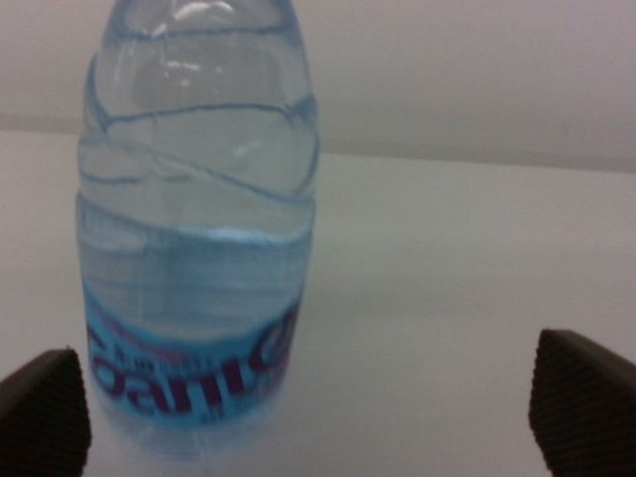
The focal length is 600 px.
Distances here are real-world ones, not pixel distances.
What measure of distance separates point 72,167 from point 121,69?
0.090 metres

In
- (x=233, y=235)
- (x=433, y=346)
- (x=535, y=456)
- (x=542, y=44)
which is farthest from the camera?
(x=542, y=44)

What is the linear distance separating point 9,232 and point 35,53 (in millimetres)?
148

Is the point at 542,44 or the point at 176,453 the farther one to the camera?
the point at 542,44

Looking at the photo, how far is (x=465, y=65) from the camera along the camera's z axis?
415 millimetres

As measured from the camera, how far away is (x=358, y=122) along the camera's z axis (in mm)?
429

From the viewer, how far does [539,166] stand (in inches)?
18.93

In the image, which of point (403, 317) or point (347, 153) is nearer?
point (403, 317)

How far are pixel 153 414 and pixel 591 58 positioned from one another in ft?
1.286

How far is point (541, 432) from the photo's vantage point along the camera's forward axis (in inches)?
4.64

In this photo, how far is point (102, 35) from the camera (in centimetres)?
36.0

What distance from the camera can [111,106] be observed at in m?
0.391

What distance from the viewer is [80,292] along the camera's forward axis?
0.808 ft

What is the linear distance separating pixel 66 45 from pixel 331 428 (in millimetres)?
283

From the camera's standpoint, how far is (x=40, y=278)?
24.8 centimetres

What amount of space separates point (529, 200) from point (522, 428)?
18.0 cm

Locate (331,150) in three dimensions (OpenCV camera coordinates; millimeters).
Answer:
(10, -65, 440)

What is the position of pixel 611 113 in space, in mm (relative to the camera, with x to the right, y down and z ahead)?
(219, -94, 463)

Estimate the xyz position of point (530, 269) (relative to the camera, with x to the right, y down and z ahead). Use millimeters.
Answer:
(111, 16, 321)

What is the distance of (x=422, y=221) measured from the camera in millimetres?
336

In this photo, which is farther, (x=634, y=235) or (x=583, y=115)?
(x=583, y=115)

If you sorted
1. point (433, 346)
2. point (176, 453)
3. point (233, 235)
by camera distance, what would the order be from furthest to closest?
point (233, 235)
point (433, 346)
point (176, 453)

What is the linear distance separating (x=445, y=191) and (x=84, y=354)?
9.13 inches
